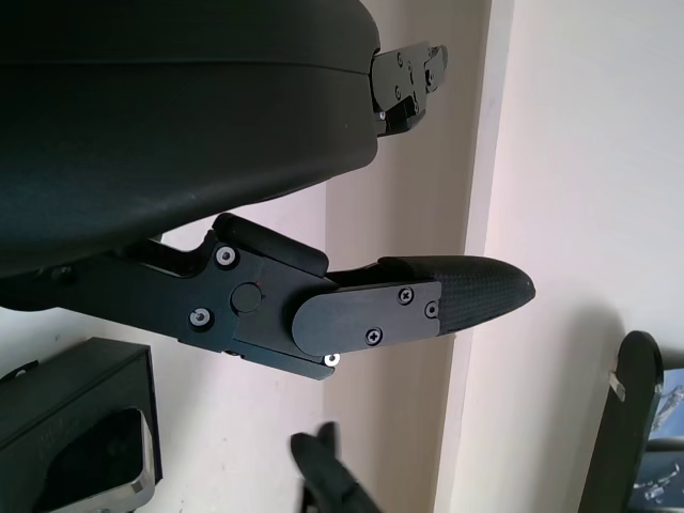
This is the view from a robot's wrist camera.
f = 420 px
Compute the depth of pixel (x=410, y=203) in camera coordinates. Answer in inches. about 22.3 inches
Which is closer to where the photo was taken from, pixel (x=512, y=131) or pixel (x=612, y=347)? pixel (x=512, y=131)
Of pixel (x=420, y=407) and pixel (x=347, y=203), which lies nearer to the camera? pixel (x=347, y=203)
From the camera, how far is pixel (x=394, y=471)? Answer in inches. about 27.8 inches
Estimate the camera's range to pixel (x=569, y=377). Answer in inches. about 25.6 inches
